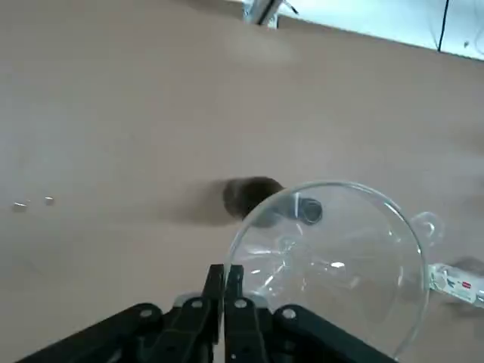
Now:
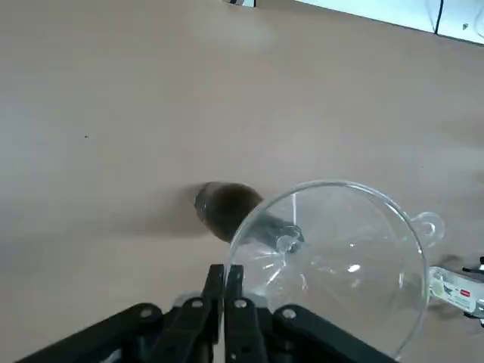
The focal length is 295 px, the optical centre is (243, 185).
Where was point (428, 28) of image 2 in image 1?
[432, 45]
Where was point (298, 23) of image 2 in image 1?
[314, 42]
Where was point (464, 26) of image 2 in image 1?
[465, 44]
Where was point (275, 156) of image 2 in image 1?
[293, 158]
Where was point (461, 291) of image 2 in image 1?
[463, 283]
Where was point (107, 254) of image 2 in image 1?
[147, 239]
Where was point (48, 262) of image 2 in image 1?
[99, 243]
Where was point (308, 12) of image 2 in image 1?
[323, 33]
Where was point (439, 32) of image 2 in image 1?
[442, 50]
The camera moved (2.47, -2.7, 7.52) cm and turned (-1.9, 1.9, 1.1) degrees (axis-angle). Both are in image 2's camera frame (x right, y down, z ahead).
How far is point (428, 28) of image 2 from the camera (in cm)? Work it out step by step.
Same point in image 1: (432, 45)
Lens distortion: small
Without the rotation = (432, 45) rotated by (1.9, -1.9, -1.1) degrees = (419, 32)
Disparity in x = 419 - 428 = -9 px, too small to triangulate
Depth: about 65.3 cm
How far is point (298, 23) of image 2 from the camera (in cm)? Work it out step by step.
Same point in image 1: (314, 42)
Lens distortion: small
Without the rotation = (314, 42) rotated by (1.9, -1.9, -1.1) degrees = (302, 30)
Disparity in y = 30 - 23 = 7 px, too small to triangulate
Depth: about 56.6 cm
